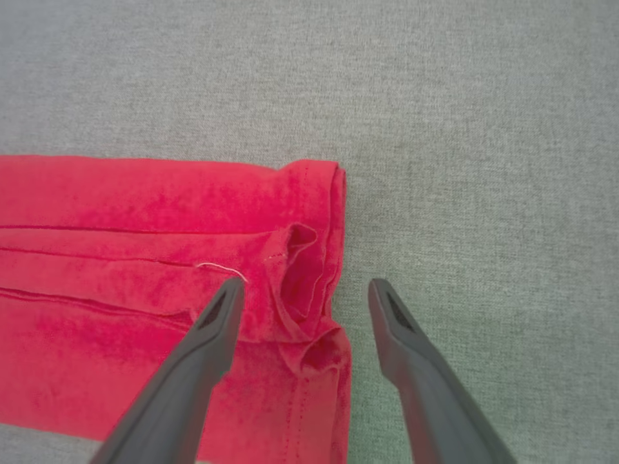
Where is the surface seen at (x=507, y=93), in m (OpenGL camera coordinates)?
(0.101, 0.070, -0.167)

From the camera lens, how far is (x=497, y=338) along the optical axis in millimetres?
130

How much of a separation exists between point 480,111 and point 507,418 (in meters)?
0.142

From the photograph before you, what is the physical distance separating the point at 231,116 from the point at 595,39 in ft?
0.666

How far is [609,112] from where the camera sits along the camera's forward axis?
160mm

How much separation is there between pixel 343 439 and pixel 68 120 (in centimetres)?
22.5

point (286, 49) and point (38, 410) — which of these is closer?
point (38, 410)

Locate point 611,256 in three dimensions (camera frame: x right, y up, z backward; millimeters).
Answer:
(133, -11, -137)

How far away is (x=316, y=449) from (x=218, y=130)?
0.517ft

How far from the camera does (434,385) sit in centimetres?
6.9

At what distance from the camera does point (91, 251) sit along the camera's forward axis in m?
0.148

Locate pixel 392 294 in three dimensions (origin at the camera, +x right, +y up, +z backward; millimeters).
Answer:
(26, -19, -99)

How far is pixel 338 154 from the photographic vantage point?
0.162 metres

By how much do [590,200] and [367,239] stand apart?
10.3 centimetres

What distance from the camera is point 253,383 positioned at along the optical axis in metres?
0.125

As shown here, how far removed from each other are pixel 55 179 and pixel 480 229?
213 mm

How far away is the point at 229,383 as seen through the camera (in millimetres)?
126

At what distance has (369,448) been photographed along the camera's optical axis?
0.404ft

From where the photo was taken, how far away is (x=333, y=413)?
119 millimetres

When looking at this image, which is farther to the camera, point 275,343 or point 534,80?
point 534,80
